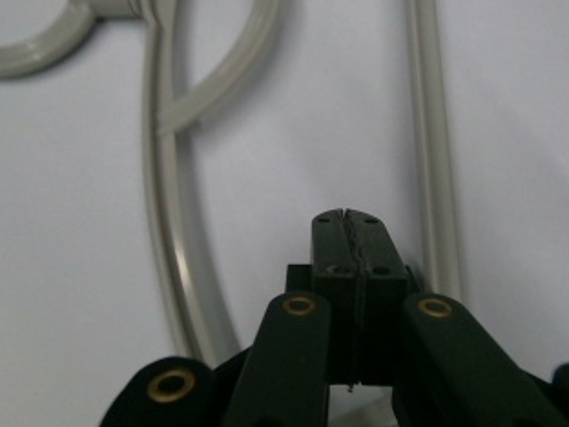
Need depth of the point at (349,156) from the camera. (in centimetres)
13.5 centimetres.
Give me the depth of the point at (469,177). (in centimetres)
12.9 centimetres.
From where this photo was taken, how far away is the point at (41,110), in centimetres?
15.0 centimetres.
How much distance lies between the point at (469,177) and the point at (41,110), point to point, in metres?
0.155 metres.
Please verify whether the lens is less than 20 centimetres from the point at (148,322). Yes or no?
Yes.
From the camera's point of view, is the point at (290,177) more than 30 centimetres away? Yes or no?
No.
